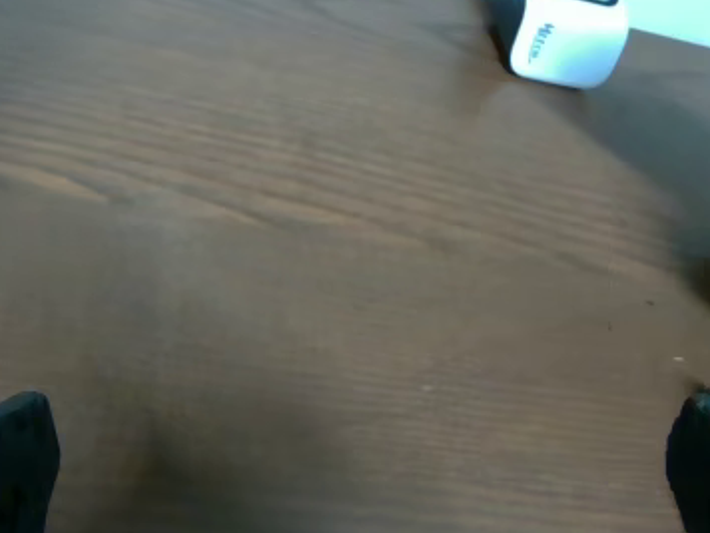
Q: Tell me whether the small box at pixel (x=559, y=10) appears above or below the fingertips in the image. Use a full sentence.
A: In the image, the small box at pixel (x=559, y=10) is above the fingertips.
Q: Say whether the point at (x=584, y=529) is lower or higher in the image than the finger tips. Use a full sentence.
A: In the image, the point at (x=584, y=529) appears lower than the finger tips.
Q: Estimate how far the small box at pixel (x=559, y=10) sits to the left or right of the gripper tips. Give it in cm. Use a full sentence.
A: The left-right offset of the small box at pixel (x=559, y=10) with respect to the end effector is 14.7 cm right.
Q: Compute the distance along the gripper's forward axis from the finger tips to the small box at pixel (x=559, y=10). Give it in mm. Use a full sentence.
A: Along the gripper's pointing direction, the small box at pixel (x=559, y=10) lies ahead of the fingertips by 417 mm.
